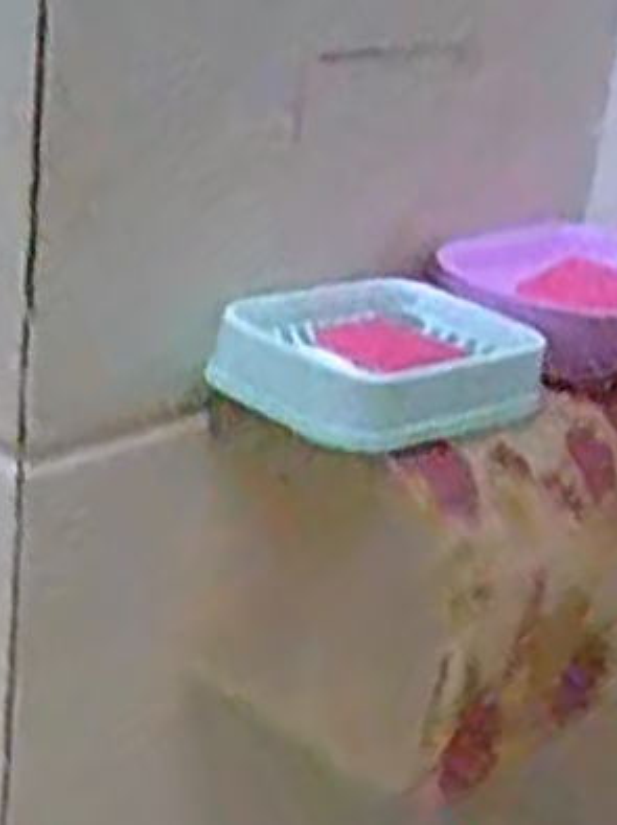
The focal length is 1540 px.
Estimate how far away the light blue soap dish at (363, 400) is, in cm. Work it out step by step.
Edge pixels: (204, 368), (543, 368)
Real size: about 13.4 cm
Size in the image = 543 - 204 = 339 px
Distance from the camera = focal length * real size / size in the image = 1540 * 13.4 / 339 = 60.9 cm
